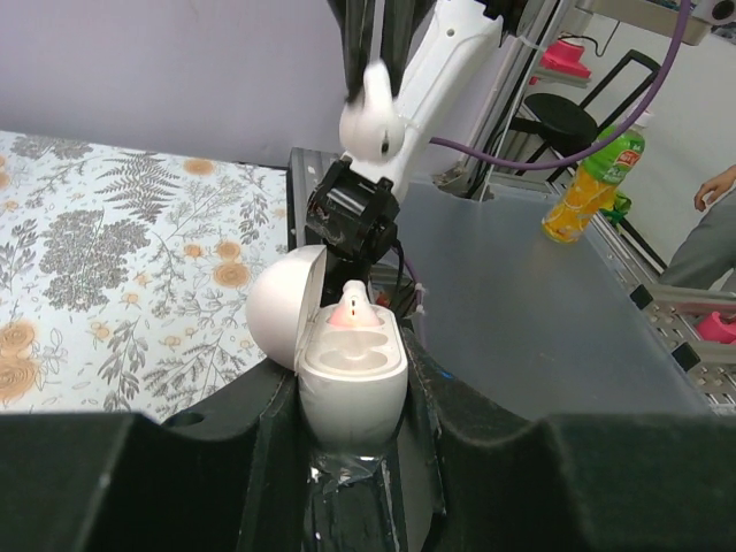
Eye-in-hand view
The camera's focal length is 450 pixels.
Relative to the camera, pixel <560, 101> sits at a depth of 182.3 cm.
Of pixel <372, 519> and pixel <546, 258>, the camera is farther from pixel <546, 258>.
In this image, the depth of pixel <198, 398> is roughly 39.2 cm.
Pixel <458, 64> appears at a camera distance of 41.8 cm.
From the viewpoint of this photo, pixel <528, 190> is 83.9 cm away.
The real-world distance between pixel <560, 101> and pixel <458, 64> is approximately 166.9 cm.
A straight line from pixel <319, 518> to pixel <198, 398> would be 14.3 cm long.
